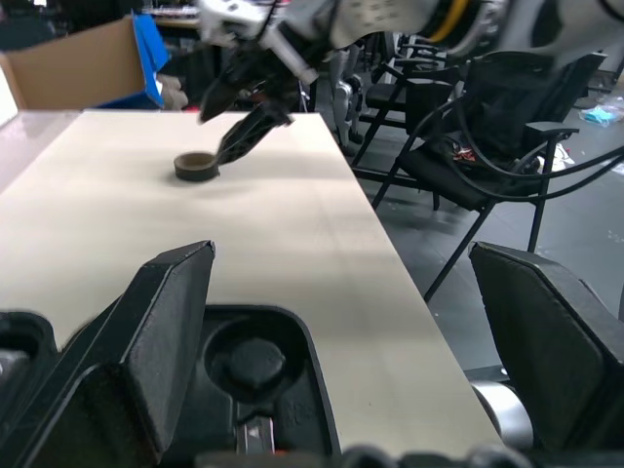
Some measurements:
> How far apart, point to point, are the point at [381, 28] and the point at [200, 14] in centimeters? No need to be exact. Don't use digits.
fifteen centimetres
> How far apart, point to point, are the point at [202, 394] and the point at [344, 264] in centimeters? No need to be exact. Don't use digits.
sixteen centimetres
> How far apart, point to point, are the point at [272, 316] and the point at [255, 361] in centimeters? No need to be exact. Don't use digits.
three centimetres
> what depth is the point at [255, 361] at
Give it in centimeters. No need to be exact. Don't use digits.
twenty-two centimetres
